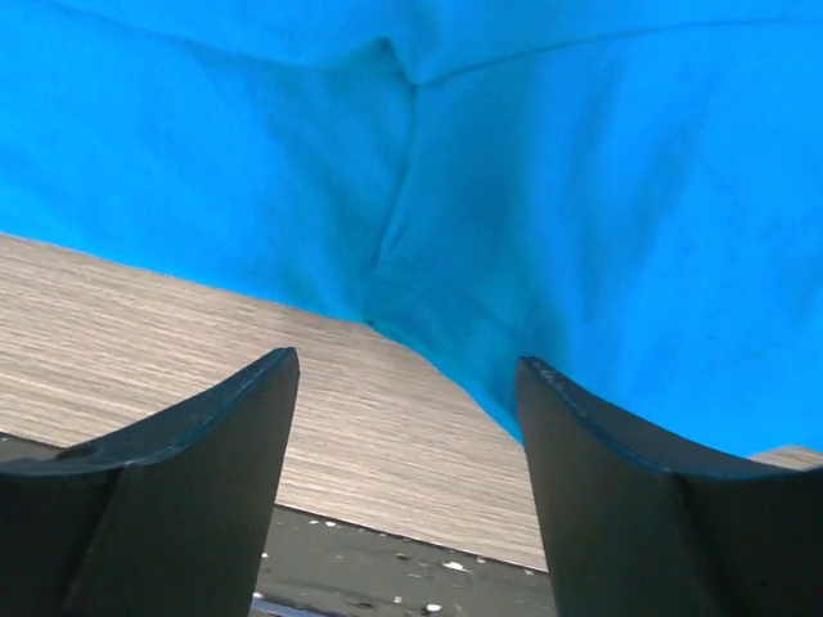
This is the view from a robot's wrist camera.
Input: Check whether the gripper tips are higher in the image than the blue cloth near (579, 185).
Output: No.
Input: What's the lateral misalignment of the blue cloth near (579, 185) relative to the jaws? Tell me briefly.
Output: Looks like 5.5 cm to the right.
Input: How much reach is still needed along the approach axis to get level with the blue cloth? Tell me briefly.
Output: Around 5.0 cm to go.
